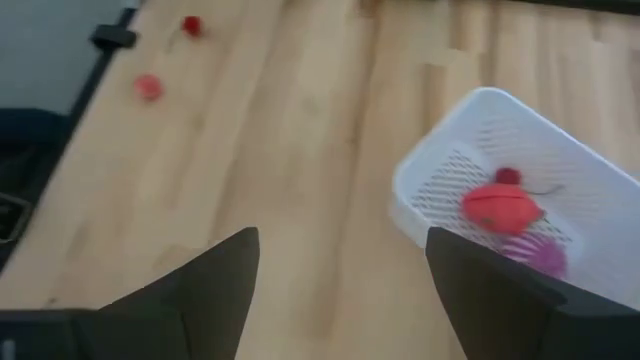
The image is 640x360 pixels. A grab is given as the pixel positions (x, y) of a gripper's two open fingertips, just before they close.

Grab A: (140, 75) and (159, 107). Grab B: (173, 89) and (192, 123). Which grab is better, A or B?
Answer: A

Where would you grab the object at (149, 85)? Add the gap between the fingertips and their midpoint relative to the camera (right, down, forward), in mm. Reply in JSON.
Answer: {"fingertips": [[134, 100], [168, 80]], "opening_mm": 47, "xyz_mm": [-203, -113, 395]}

